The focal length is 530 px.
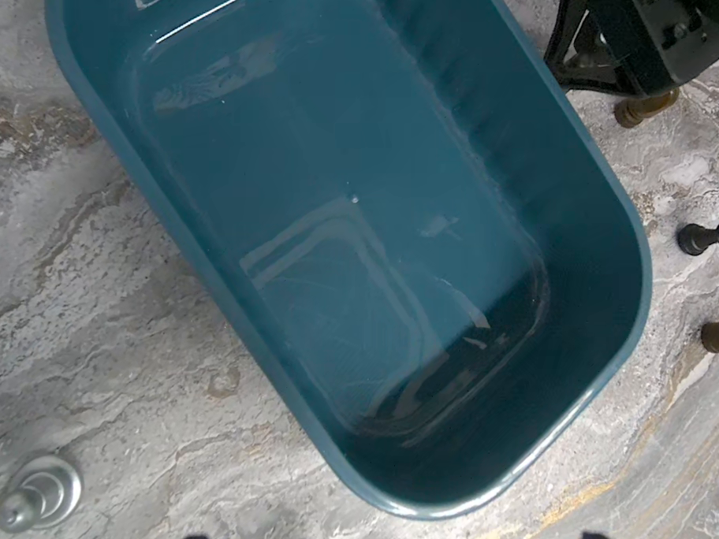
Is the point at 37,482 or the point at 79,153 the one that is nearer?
the point at 37,482

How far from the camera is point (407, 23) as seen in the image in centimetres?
26.7

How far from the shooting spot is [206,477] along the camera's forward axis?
22.8cm

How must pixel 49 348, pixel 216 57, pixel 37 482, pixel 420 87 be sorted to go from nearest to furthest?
pixel 37 482
pixel 49 348
pixel 216 57
pixel 420 87

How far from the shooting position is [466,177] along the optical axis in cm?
27.3

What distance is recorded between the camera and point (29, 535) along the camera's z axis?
213mm

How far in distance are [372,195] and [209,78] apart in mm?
90

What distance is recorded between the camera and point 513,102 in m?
0.239

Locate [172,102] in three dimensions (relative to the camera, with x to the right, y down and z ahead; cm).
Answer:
(-8.3, -7.0, 24.5)

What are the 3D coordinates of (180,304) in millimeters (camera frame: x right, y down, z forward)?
(-77, 14, 237)

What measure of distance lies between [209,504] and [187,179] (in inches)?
5.16

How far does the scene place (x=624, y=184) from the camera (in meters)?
0.301

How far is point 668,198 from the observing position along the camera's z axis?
1.004 feet

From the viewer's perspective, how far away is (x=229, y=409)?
234mm

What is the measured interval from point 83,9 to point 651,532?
1.122 feet

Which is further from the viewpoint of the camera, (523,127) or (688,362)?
(688,362)

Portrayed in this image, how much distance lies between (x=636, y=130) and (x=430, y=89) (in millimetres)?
136

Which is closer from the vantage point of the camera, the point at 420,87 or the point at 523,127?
the point at 523,127

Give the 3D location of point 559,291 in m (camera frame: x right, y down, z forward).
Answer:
(0.103, 0.010, 0.264)

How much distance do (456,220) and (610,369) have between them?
0.102m

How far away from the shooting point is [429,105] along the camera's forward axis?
27.4 cm

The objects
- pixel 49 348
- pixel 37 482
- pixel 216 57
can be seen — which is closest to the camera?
pixel 37 482

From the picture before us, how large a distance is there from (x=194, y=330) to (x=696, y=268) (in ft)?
0.931
